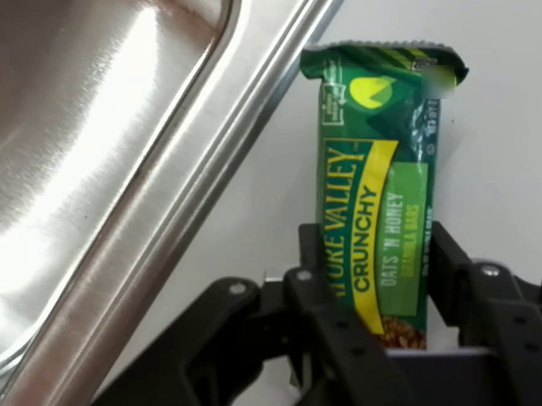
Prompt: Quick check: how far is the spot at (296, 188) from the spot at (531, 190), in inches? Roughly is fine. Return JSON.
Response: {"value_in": 4}

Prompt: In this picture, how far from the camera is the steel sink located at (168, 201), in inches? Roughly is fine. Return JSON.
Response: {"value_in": 7}

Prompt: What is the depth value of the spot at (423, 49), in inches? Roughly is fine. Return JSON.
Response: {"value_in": 6}

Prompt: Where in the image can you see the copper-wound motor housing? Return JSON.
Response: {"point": null}

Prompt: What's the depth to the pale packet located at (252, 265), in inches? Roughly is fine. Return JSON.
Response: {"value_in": null}

